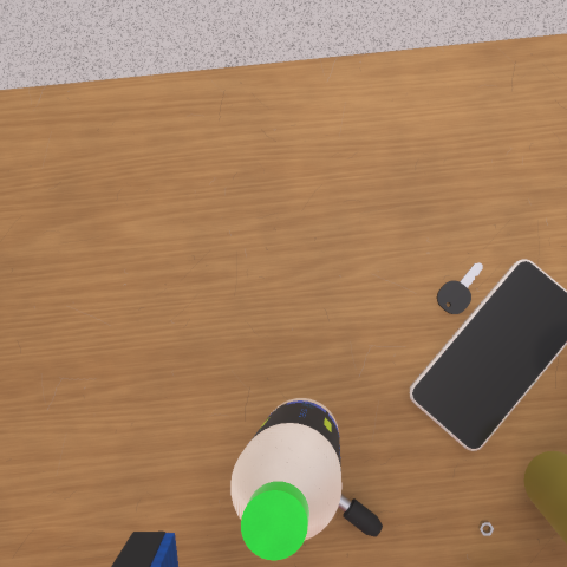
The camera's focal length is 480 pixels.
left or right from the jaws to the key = right
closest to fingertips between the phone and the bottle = the bottle
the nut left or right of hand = right
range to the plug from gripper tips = 27 cm
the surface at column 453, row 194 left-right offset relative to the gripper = right 9 cm
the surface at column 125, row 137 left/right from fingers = left 19 cm
